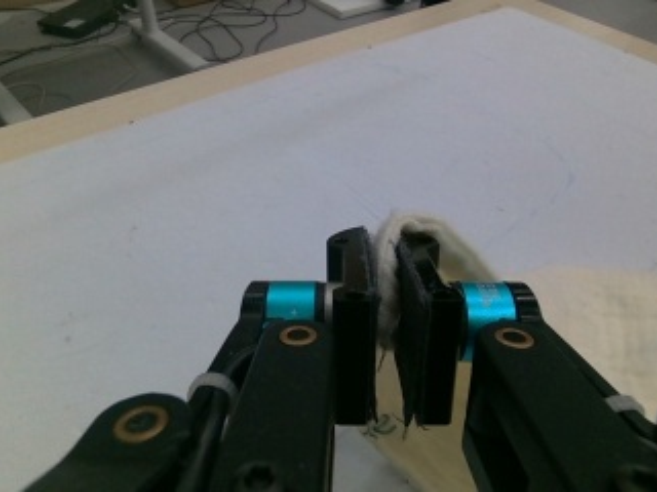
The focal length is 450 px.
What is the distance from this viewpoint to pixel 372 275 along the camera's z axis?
0.09m

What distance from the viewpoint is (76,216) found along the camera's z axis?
0.741ft

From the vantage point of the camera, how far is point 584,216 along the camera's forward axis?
0.792 ft

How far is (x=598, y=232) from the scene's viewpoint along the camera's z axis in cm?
23.3

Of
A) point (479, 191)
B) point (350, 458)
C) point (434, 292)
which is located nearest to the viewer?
point (434, 292)

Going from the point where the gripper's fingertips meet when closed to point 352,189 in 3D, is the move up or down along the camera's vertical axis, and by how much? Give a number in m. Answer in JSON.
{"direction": "up", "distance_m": 0.039}

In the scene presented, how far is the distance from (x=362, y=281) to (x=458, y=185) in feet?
0.60

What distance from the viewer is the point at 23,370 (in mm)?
170

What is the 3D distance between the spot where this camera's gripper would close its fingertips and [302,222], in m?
0.12

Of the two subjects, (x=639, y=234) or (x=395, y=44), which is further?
(x=395, y=44)

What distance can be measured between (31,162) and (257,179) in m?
0.13

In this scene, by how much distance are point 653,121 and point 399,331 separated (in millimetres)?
325

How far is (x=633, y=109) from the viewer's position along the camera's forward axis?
32.3cm

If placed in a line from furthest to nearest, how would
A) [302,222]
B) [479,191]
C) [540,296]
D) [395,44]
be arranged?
[395,44] → [479,191] → [302,222] → [540,296]

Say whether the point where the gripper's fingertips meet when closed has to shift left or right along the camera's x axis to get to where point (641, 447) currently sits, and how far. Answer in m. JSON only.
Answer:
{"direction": "right", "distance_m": 0.024}

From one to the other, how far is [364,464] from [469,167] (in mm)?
183

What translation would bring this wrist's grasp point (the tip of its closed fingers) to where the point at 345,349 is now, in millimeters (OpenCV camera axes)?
(-8, 12, -30)

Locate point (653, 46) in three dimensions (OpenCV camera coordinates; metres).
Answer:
(0.326, -0.200, 0.438)

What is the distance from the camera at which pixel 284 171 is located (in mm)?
256

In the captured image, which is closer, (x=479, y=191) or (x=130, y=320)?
(x=130, y=320)

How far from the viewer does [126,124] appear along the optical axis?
0.28 metres

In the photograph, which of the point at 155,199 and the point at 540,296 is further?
the point at 155,199

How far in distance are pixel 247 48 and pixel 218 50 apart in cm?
11.3

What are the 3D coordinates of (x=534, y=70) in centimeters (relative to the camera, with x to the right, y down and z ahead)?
(16.8, -14.3, 35.8)

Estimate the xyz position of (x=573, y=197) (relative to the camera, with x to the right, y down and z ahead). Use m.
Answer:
(0.140, -0.028, 0.252)

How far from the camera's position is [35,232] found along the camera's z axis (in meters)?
0.22

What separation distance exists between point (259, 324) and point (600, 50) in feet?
1.46
